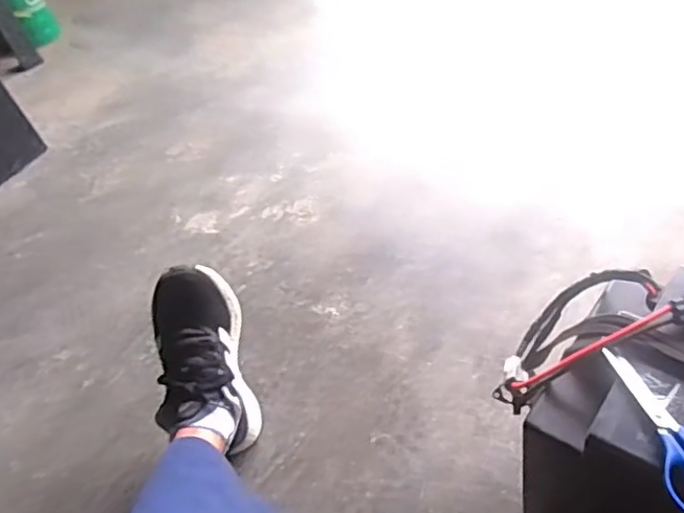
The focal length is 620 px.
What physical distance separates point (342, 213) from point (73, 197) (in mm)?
555

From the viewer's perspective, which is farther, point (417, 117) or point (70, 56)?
point (70, 56)

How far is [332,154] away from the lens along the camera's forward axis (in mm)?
1293

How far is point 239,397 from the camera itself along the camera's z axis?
833mm

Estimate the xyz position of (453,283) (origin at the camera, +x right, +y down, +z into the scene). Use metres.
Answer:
(0.186, 0.044, 1.015)

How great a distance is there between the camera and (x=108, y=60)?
174.8 cm

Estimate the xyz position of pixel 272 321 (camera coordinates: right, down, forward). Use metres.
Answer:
(-0.101, 0.105, 1.052)

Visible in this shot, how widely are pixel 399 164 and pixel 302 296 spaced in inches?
13.57

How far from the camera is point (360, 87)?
1.479 meters

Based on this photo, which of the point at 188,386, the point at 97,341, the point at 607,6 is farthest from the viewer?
the point at 607,6

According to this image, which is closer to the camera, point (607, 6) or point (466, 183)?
point (466, 183)

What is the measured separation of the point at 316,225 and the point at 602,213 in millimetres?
518

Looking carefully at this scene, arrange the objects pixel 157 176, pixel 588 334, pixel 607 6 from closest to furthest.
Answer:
pixel 588 334 → pixel 157 176 → pixel 607 6

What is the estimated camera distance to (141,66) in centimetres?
170.3

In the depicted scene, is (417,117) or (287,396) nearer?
(287,396)

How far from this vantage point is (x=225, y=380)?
32.07 inches

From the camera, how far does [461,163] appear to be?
122.3 cm

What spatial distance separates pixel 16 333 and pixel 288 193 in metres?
0.491

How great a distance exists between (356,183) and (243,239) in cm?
22.9

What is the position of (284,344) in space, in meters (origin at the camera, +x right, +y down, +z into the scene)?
(-0.081, 0.138, 1.017)

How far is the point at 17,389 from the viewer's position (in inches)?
42.29

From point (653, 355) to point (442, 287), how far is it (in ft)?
1.676

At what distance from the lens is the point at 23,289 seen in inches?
46.85
